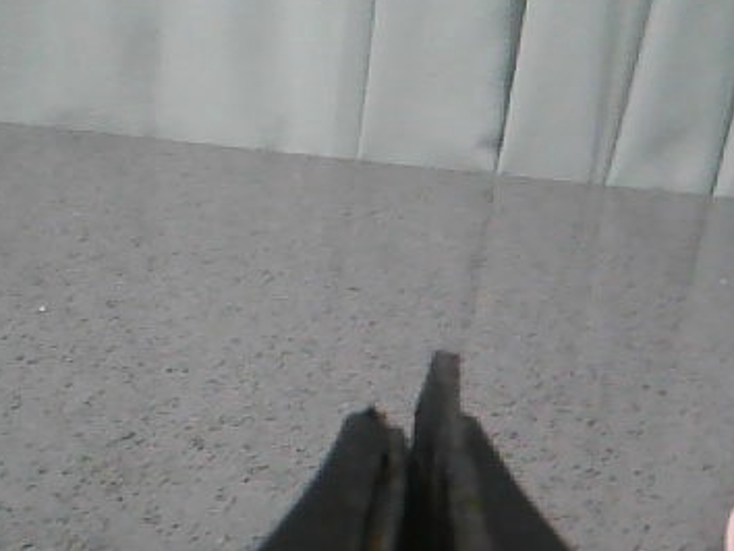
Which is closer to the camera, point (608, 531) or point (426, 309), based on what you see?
point (608, 531)

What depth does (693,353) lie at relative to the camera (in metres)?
0.55

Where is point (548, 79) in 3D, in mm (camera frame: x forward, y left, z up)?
(793, -143, 155)

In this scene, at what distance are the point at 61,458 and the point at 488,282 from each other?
0.29m

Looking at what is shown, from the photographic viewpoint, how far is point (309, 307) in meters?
0.55

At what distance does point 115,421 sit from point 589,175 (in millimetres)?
520

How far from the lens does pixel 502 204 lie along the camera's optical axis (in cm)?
75.0

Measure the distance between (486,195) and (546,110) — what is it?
9.9 centimetres

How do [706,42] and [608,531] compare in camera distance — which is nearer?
[608,531]

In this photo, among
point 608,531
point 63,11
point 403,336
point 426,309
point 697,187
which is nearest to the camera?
point 608,531

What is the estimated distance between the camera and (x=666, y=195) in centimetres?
82.0

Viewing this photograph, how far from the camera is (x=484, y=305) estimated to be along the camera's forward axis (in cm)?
57.6

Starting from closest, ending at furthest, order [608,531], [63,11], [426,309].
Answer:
1. [608,531]
2. [426,309]
3. [63,11]

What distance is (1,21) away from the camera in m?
0.75

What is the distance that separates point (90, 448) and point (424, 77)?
468mm

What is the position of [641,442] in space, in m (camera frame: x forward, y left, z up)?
(0.455, -0.124, -0.075)

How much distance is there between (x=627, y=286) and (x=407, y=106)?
256 mm

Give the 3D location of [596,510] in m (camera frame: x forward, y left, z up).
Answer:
(0.402, -0.091, -0.093)

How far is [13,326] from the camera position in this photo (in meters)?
0.49

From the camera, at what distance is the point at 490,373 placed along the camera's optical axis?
1.631 feet

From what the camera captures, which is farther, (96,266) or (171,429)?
(96,266)

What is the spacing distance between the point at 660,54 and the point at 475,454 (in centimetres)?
74.9

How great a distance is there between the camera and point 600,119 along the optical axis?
812 mm
